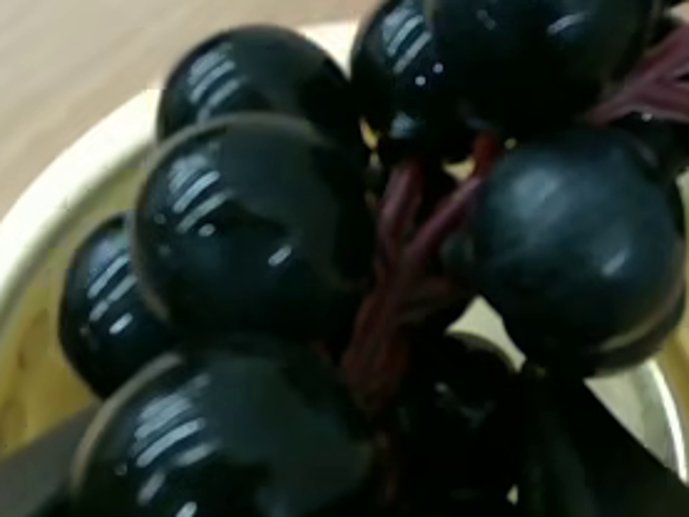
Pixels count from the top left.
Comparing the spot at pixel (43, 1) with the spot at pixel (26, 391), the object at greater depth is the spot at pixel (43, 1).
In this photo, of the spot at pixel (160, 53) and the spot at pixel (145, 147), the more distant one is the spot at pixel (160, 53).
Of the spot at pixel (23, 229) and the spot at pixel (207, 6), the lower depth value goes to the spot at pixel (23, 229).
